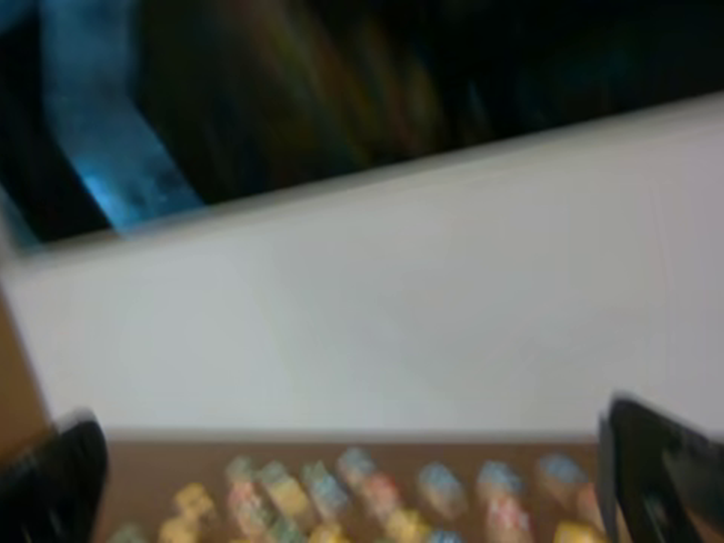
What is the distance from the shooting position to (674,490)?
7.6 cm

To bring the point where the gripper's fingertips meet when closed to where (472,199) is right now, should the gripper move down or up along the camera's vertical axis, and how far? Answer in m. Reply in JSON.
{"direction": "up", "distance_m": 0.121}

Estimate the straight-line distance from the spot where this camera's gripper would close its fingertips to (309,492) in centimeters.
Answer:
55.4

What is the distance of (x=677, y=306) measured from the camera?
0.555 meters

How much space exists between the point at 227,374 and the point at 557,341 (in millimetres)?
514

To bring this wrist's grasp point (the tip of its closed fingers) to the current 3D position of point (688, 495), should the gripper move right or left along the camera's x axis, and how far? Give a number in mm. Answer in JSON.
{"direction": "right", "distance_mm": 52}

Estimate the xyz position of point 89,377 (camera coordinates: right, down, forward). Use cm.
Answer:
(-53.4, 20.9, 93.6)

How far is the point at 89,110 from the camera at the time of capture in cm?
78.6

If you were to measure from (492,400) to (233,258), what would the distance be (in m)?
0.425

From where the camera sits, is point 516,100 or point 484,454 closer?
point 516,100

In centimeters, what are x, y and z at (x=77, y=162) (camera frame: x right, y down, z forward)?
(-49.4, -19.0, 82.6)

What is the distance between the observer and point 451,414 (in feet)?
2.259

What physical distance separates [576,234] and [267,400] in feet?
1.721

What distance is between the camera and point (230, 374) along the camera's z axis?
0.809 meters

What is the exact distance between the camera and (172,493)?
693mm

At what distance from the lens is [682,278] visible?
0.546 metres

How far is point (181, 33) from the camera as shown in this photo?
2.256 ft

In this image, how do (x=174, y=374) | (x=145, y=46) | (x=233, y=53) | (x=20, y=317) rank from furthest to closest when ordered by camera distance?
(x=20, y=317)
(x=174, y=374)
(x=145, y=46)
(x=233, y=53)

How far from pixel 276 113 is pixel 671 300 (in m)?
0.540

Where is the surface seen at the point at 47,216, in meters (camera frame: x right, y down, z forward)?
(-0.590, -0.103, 0.889)

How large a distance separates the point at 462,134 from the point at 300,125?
219mm

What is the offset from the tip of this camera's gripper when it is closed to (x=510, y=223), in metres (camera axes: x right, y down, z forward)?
(0.181, -0.091, 0.496)

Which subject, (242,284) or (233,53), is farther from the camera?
(242,284)

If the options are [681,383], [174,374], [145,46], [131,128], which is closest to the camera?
[681,383]

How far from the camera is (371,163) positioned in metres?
0.646

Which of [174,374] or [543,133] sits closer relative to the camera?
[543,133]

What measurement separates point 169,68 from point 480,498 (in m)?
0.714
